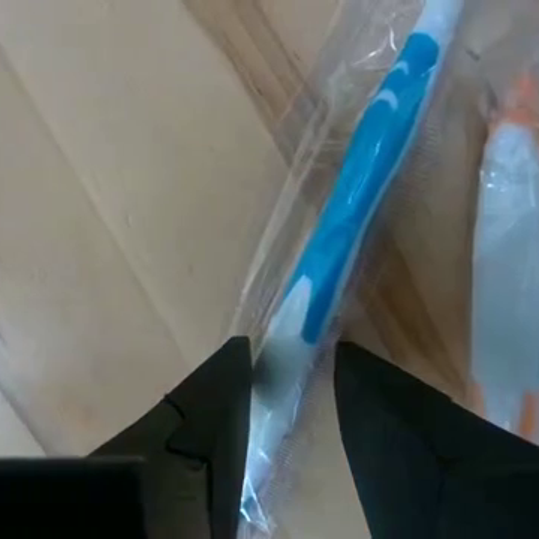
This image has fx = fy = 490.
Find how much the blue-handled toothbrush located at (342, 256) is above or below the end effector axis, per the wrist camera.
Options: 2.7 cm up | 2.7 cm down

2.7 cm up

Measure the sideways offset of the blue-handled toothbrush located at (342, 256) from the jaws.

0.8 cm to the right

